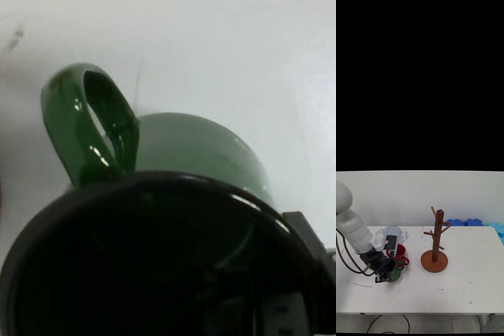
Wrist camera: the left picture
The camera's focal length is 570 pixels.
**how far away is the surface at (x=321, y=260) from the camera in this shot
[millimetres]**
148 millimetres.

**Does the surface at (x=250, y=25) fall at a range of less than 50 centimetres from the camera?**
Yes.

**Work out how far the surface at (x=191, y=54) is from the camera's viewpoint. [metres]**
0.275 metres.

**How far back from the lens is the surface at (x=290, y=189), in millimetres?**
281 millimetres.

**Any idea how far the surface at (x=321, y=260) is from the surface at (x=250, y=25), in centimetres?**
15.6 centimetres.

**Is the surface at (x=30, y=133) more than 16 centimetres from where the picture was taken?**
Yes.

